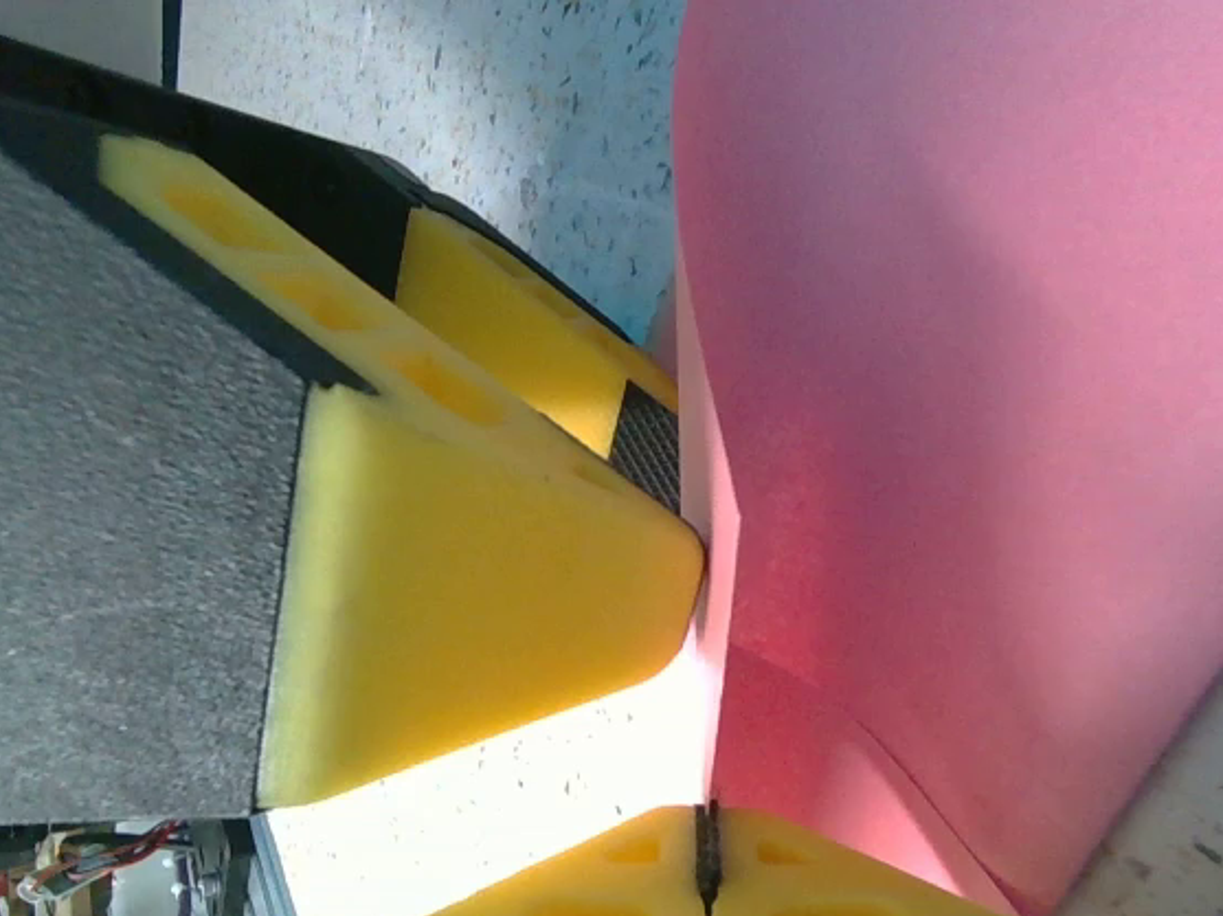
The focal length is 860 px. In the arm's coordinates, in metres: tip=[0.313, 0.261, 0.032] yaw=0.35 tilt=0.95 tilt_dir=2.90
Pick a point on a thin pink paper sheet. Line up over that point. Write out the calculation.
Thin pink paper sheet: pixel (1044, 269)
Going straight down, the gripper lands at: (848, 812)
Gap right in the picture ≈ 0.027 m
Gap up in the picture ≈ 0.063 m
Picture right, in the arm's axes = (cos(yaw), sin(yaw)) = (cos(0.35), sin(0.35)) = (0.939, 0.343)
Picture up, in the arm's axes = (-sin(yaw), cos(yaw)) = (-0.343, 0.939)
Move = gap right × picture right + gap up × picture up = 0.027 × (0.939, 0.343) + 0.063 × (-0.343, 0.939) = (0.004, 0.068) m
Goal = tip + move = (0.313, 0.261) + (0.004, 0.068) = (0.317, 0.329) m
Distance to move = √(0.004² + 0.068²) = 0.068 m
Already lined up (within 0.02 m)? 0.068 ≥ 0.02, so no
